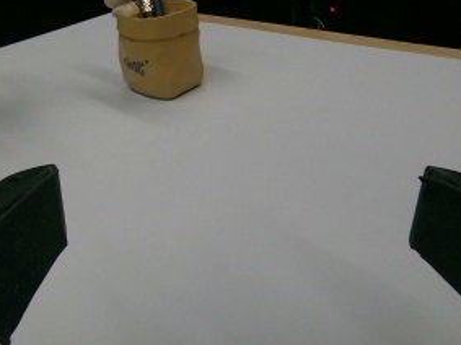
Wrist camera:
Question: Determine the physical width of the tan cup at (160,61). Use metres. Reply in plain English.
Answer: The physical width of the tan cup at (160,61) comes out to 0.076 m.

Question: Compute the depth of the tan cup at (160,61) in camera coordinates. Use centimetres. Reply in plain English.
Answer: In this image, the depth of the tan cup at (160,61) is roughly 31.5 cm.

